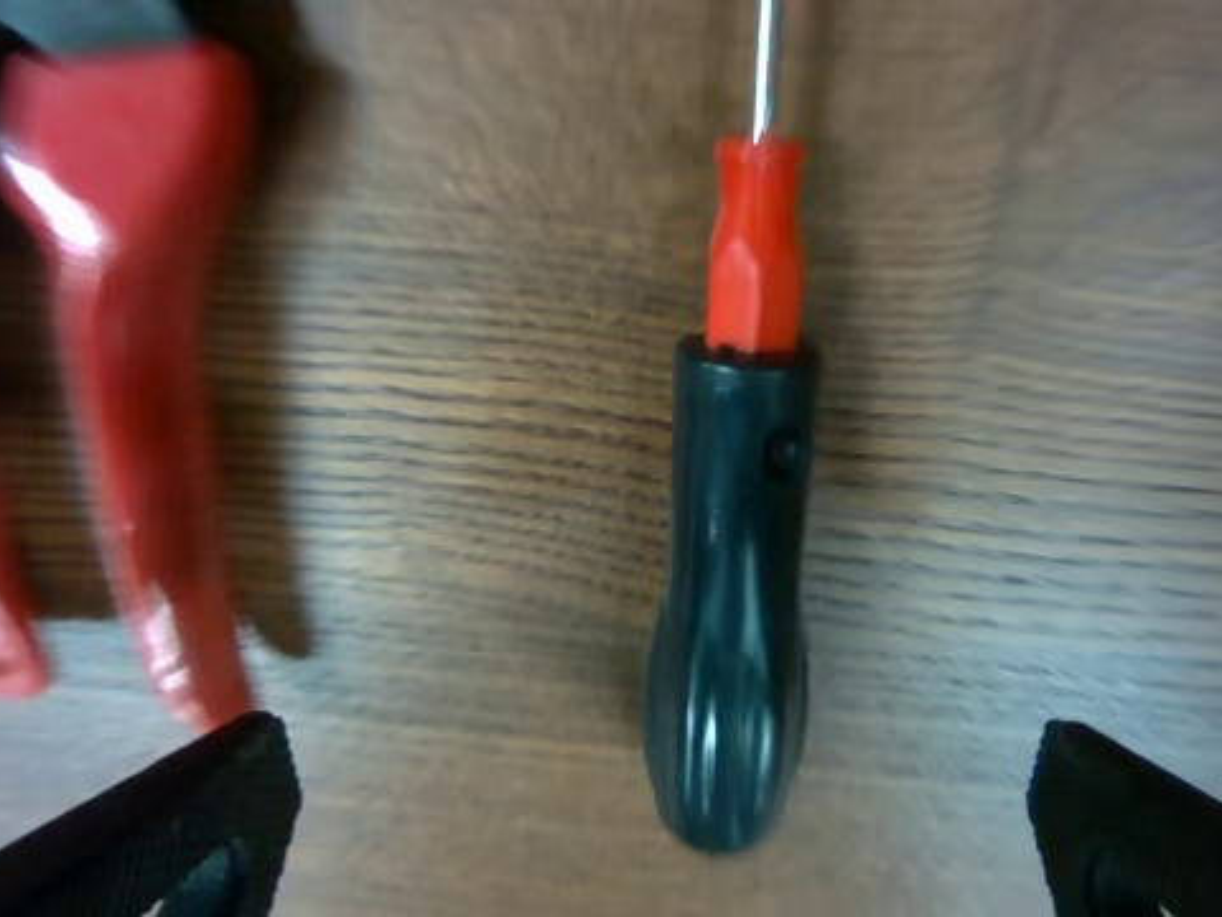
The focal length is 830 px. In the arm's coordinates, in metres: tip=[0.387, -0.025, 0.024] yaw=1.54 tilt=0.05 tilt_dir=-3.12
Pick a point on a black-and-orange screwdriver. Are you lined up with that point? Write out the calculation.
Black-and-orange screwdriver: pixel (726, 699)
Spot straight below the gripper: (664, 677)
Offset right in the picture ≈ 0.008 m
Offset up in the picture ≈ -0.002 m
Picture right, in the arm's axes = (cos(yaw), sin(yaw)) = (cos(1.54), sin(1.54)) = (0.031, 1.000)
Picture up, in the arm's axes = (-sin(yaw), cos(yaw)) = (-1.000, 0.031)
Move = offset right * picture right + offset up * picture up = 0.008 * (0.031, 1.000) + (-0.002) * (-1.000, 0.031) = (0.002, 0.008) m
Goal = tip + move = (0.387, -0.025) + (0.002, 0.008) = (0.389, -0.017) m
Length of the move = sqrt(0.002^2 + 0.008^2) = 0.008 m
Lined up (within 0.02 m)? 0.008 < 0.02, so yes
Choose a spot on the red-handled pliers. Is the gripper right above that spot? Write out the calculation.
Red-handled pliers: pixel (120, 136)
Spot straight below the gripper: (664, 677)
Offset right in the picture ≈ -0.060 m
Offset up in the picture ≈ 0.066 m
Picture right, in the arm's axes = (cos(yaw), sin(yaw)) = (cos(1.54), sin(1.54)) = (0.031, 1.000)
Picture up, in the arm's axes = (-sin(yaw), cos(yaw)) = (-1.000, 0.031)
Move = offset right * picture right + offset up * picture up = -0.060 * (0.031, 1.000) + 0.066 * (-1.000, 0.031) = (-0.068, -0.058) m
Goal = tip + move = (0.387, -0.025) + (-0.068, -0.058) = (0.319, -0.083) m
Length of the move = sqrt((-0.068)^2 + (-0.058)^2) = 0.089 m
Lined up (within 0.02 m)? 0.089 >= 0.02, so no
